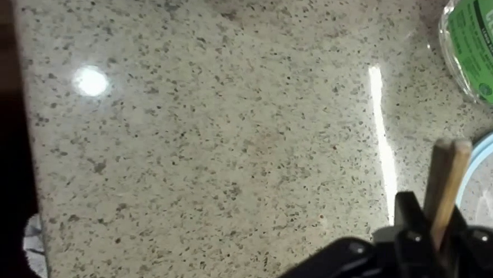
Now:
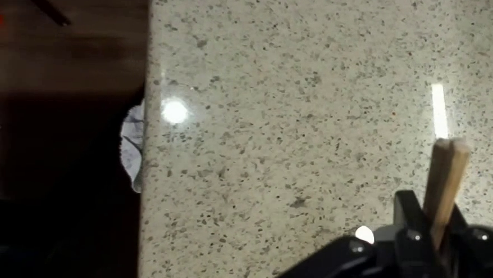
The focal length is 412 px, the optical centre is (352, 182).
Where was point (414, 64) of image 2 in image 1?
[340, 158]
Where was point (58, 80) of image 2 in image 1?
out of view
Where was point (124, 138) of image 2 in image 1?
[28, 251]
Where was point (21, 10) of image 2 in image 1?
out of view
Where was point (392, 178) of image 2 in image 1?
out of view
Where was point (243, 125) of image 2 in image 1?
[161, 254]
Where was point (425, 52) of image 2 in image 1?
[351, 143]
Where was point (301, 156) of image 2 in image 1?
out of view
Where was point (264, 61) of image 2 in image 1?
[176, 177]
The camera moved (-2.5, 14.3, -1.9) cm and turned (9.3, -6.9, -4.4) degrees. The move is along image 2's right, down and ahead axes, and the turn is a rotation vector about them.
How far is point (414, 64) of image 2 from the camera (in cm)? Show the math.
Match in image 1: (340, 158)
Lens distortion: small
Corrected for the turn = (340, 158) rotated by (-9.3, 6.9, 4.4) degrees = (389, 226)
Shift in y = 226 - 64 = 162 px
Pixels from centre = 226 - 182 = 44 px
Depth = (focal length * move down - pixels from centre * move ahead) / shift = (412 * 14.3 - 44 * (-1.9)) / 162 = (5891.6 - (-83.6)) / 162 = 5975.2 / 162 = 36.9 cm
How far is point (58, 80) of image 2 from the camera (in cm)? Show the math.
Match in image 1: out of view, so can't triangulate
Estimated depth: about 115.9 cm
